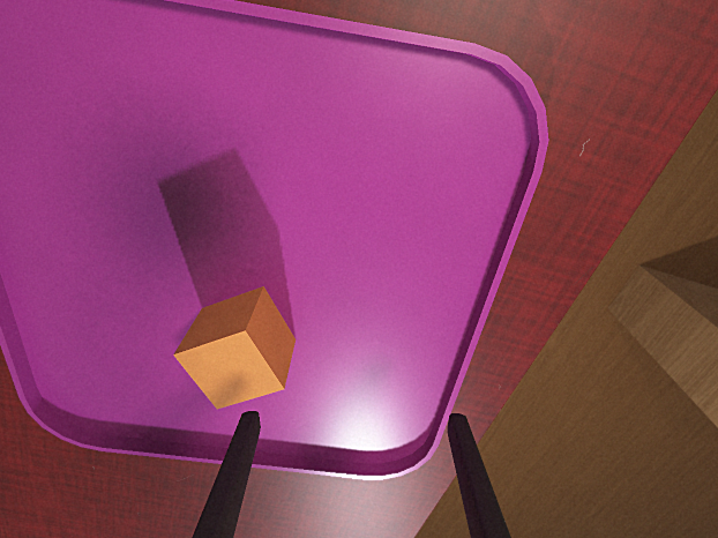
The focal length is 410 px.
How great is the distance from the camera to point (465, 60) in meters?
0.17

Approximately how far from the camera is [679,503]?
1842mm

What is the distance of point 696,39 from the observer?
6.52 inches

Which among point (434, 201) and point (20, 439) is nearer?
point (434, 201)

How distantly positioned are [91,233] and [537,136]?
0.22m

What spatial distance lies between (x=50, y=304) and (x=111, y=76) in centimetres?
13.4

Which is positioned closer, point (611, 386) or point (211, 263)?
point (211, 263)

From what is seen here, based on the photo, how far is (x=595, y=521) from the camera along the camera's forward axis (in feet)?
6.28

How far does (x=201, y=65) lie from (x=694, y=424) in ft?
6.89

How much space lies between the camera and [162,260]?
21.3cm

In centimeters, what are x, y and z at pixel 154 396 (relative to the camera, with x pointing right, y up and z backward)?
(-13.2, -8.2, -26.2)

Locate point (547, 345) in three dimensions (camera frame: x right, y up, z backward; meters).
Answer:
(0.656, -0.266, -1.412)

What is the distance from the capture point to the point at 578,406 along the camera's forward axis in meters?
1.55

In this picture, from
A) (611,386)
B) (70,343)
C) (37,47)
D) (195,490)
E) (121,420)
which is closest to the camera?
(37,47)

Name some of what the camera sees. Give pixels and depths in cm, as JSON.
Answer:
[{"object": "tray", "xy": [240, 195], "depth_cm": 19.6}, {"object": "block", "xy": [238, 349], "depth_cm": 19.1}]

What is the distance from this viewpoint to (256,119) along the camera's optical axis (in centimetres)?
17.9

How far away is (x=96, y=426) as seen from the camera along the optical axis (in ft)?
0.91

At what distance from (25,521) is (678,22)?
1.768 feet
